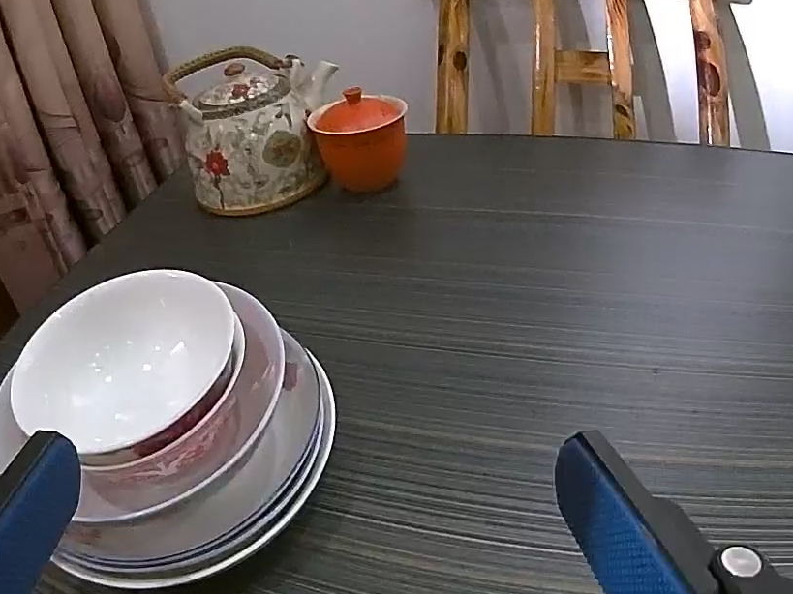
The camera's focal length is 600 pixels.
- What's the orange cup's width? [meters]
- 0.078m
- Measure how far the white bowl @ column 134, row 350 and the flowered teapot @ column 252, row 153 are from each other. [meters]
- 0.277m
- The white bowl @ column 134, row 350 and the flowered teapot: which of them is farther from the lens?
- The flowered teapot
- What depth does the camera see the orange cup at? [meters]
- 0.482m
